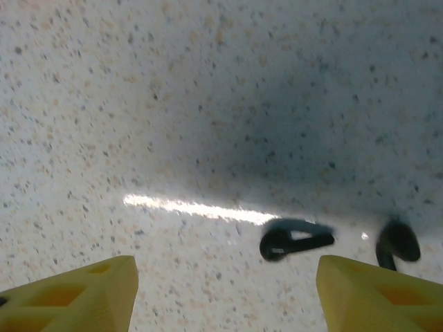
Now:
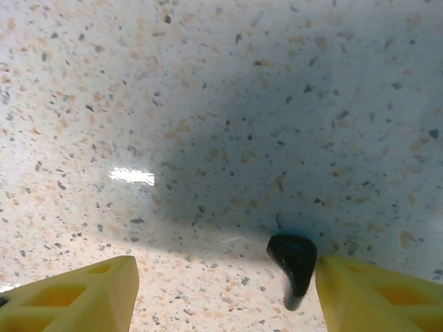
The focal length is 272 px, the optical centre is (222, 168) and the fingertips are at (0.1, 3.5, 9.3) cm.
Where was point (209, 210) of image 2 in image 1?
[189, 223]
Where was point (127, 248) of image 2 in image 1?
[132, 254]
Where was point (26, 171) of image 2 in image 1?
[61, 199]
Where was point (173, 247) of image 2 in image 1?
[165, 251]
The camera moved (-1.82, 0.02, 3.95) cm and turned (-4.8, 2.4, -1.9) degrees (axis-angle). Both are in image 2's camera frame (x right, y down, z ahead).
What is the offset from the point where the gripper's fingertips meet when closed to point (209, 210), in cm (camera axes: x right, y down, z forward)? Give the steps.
Match in image 1: (189, 223)
Lens distortion: small
With the camera's turn undone = (189, 223) rotated by (4.8, -2.4, 1.9) degrees = (176, 199)
Parallax in x = 176 − 209 = -33 px
Pixels from centre = 176 − 222 = -46 px
Depth = (focal length × move right − pixels from centre × move ahead) ÷ parallax = (272 × (-1.82) − (-46) × 3.95) ÷ (-33) = (-495.04 − (-181.7)) ÷ (-33) = -313.34 ÷ (-33) = 9.5 cm
Right of the camera = (x − centre x) × depth ÷ focal length = (209 − 222) × 9.5 ÷ 272 = -0.5 cm
Down from the camera = (y − centre y) × depth ÷ focal length = (210 − 168) × 9.5 ÷ 272 = 1.5 cm
From the fingertips = (right, down, depth) − fingertips = (-0.5, 1.5, 9.5) − (0.1, 3.5, 9.3) = (-0.6, -2.0, 0.2) cm
Is that point where the fingertips would close? maybe
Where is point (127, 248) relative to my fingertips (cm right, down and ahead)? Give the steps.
Match in image 1: (132, 254)
Lens distortion: small
With the camera's turn undone = (132, 254) rotated by (4.8, -2.4, 1.9) degrees = (119, 227)
Parallax in y = 227 − 248 = -21 px
Pixels from centre = 227 − 168 = 59 px
Depth = (focal length × move down − pixels from centre × move ahead) ÷ parallax = (272 × 0.02 − 59 × 3.95) ÷ (-21) = (5.44 − 233.05) ÷ (-21) = -227.61 ÷ (-21) = 10.8 cm
Right of the camera = (x − centre x) × depth ÷ focal length = (127 − 222) × 10.8 ÷ 272 = -3.8 cm
Down from the camera = (y − centre y) × depth ÷ focal length = (248 − 168) × 10.8 ÷ 272 = 3.2 cm
From the fingertips = (right, down, depth) − fingertips = (-3.8, 3.2, 10.8) − (0.1, 3.5, 9.3) = (-3.9, -0.3, 1.5) cm
Is that point where the fingertips would close? no
